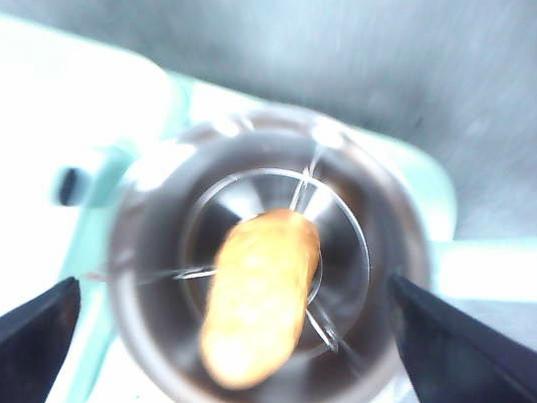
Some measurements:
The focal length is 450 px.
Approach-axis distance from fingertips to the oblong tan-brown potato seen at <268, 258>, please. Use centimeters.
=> 7.1 centimeters
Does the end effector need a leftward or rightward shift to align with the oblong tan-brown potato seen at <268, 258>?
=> Right
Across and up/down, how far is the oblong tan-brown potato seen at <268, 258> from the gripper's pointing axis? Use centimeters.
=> Right: 1.5 centimeters / down: 3.2 centimeters
